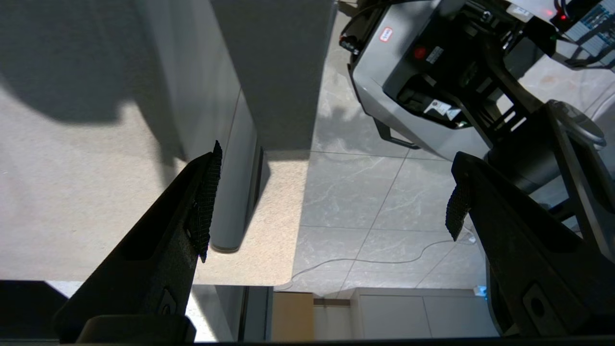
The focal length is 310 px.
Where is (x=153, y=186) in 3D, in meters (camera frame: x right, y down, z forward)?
(-0.070, 0.005, 0.137)

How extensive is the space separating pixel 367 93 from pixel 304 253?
1.188 meters

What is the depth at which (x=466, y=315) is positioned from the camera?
185.8cm

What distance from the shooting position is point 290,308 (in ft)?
6.533

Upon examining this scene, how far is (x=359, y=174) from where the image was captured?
1238 mm

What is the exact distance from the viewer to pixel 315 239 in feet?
5.302

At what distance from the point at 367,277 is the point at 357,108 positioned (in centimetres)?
123.6

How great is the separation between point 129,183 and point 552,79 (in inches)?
42.32

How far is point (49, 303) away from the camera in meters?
0.432

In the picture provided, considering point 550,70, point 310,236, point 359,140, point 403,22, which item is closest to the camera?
point 403,22

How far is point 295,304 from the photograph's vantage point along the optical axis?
2.013m

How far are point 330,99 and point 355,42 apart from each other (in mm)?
323

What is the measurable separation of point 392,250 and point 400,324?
0.545 meters

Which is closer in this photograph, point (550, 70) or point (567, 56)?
point (567, 56)

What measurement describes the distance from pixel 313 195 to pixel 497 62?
0.883 metres

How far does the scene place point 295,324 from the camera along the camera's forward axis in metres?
1.938

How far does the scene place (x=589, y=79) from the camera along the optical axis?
0.838 metres

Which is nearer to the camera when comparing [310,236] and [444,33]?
[444,33]

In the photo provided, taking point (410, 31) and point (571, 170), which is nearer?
point (571, 170)

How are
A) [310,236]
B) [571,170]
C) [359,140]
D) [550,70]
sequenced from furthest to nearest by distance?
[310,236], [359,140], [550,70], [571,170]

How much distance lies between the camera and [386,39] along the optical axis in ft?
2.102

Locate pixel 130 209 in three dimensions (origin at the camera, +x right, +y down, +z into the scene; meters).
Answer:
(-0.086, 0.017, 0.147)

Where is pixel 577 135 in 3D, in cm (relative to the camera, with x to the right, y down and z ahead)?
(42.2, -6.1, 48.0)
